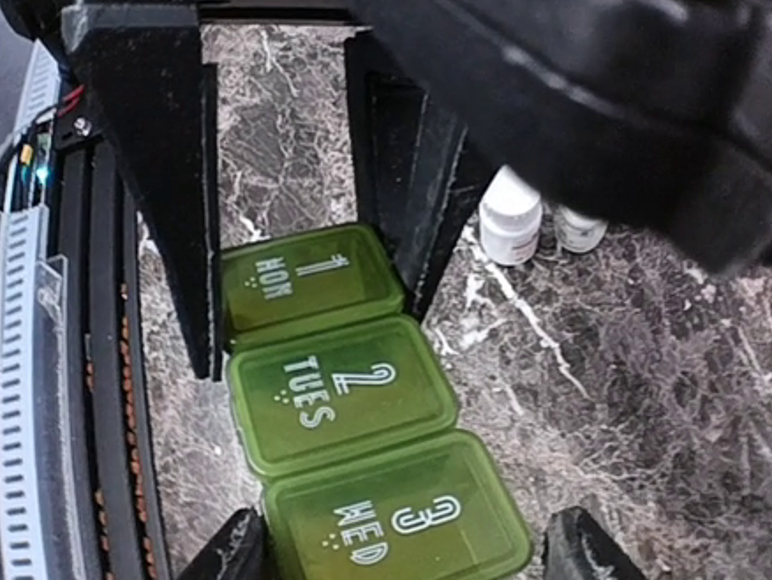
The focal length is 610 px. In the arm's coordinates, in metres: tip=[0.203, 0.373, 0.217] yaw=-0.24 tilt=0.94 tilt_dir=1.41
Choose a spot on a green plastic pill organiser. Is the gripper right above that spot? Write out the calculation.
Green plastic pill organiser: pixel (325, 279)
Spot straight below the gripper: (410, 539)
Error right in the picture: about -0.019 m
Error up in the picture: about 0.053 m
Picture right, in the arm's axes = (cos(yaw), sin(yaw)) = (cos(-0.24), sin(-0.24)) = (0.971, -0.238)
Picture up, in the arm's axes = (-sin(yaw), cos(yaw)) = (0.238, 0.971)
Move = error right * picture right + error up * picture up = -0.019 * (0.971, -0.238) + 0.053 * (0.238, 0.971) = (-0.006, 0.056) m
Goal = tip + move = (0.203, 0.373) + (-0.006, 0.056) = (0.197, 0.429) m
Distance to move = sqrt((-0.006)^2 + 0.056^2) = 0.056 m
Lined up (within 0.02 m)? 0.056 >= 0.02, so no
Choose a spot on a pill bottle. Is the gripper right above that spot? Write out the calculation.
Pill bottle: pixel (508, 208)
Spot straight below the gripper: (410, 539)
Error right in the picture: about 0.032 m
Error up in the picture: about 0.148 m
Picture right, in the arm's axes = (cos(yaw), sin(yaw)) = (cos(-0.24), sin(-0.24)) = (0.971, -0.238)
Picture up, in the arm's axes = (-sin(yaw), cos(yaw)) = (0.238, 0.971)
Move = error right * picture right + error up * picture up = 0.032 * (0.971, -0.238) + 0.148 * (0.238, 0.971) = (0.066, 0.136) m
Goal = tip + move = (0.203, 0.373) + (0.066, 0.136) = (0.269, 0.509) m
Distance to move = sqrt(0.066^2 + 0.136^2) = 0.151 m
Lined up (within 0.02 m)? 0.151 >= 0.02, so no
